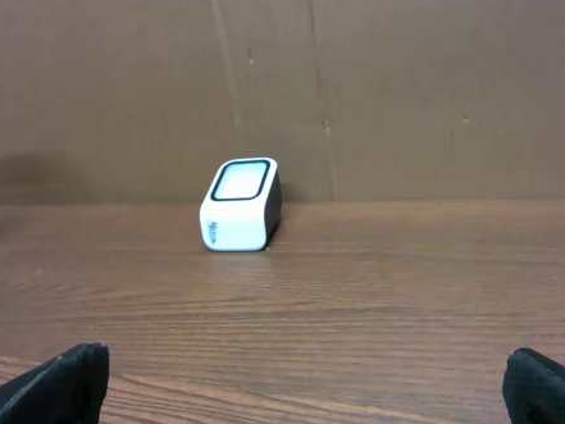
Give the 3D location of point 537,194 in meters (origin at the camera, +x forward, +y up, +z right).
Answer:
(0.544, 0.024, 0.348)

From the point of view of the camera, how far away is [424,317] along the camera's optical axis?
374mm

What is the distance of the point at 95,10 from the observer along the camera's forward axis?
655mm

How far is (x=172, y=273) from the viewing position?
0.525 metres

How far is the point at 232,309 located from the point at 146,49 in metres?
0.441

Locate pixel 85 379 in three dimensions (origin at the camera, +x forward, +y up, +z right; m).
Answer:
(0.090, -0.036, -0.042)

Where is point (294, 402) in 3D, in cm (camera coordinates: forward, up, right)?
(31.4, -14.5, 0.9)

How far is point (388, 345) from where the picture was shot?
0.350 metres

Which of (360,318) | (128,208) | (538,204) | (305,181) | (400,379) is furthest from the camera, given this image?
(128,208)

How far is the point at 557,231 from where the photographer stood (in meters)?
0.463

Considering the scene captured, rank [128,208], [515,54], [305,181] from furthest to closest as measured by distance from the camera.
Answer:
1. [128,208]
2. [305,181]
3. [515,54]

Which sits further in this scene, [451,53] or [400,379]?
[451,53]

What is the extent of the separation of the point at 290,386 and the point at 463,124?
40.7 cm

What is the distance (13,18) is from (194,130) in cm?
35.7

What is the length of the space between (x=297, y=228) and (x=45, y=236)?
433mm

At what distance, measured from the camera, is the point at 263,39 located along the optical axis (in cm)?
58.4

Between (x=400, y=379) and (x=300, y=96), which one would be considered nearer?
(x=400, y=379)

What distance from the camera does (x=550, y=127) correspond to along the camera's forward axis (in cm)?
50.5

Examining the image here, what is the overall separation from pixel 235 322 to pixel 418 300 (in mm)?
181

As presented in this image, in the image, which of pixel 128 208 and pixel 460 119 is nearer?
pixel 460 119

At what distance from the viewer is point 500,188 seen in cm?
55.8

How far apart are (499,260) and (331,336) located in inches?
8.17

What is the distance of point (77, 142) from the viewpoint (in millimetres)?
782
